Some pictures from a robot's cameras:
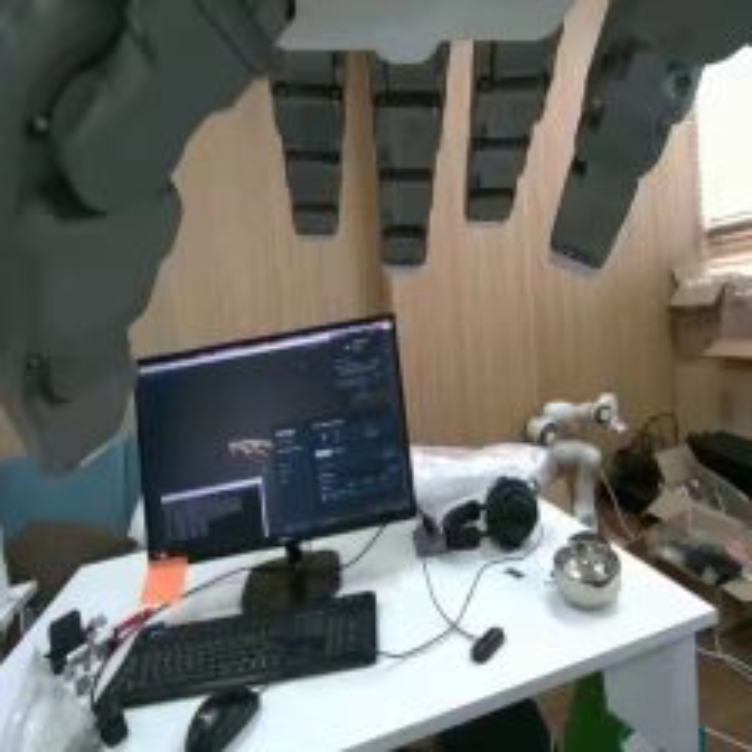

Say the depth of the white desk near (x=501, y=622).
Approximately 766 mm

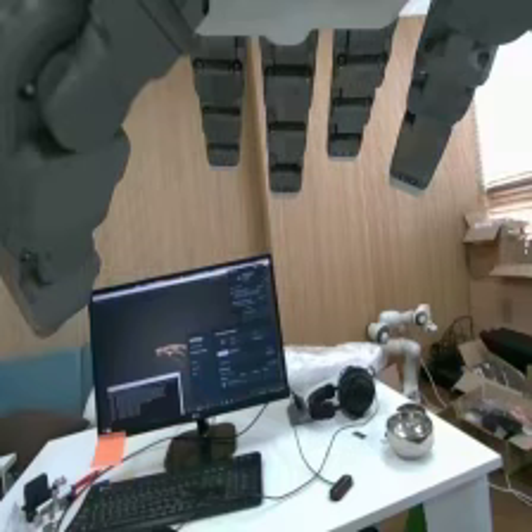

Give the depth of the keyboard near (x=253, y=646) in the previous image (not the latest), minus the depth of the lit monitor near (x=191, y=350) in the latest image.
-163 mm

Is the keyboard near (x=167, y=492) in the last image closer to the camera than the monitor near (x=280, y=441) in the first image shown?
Yes

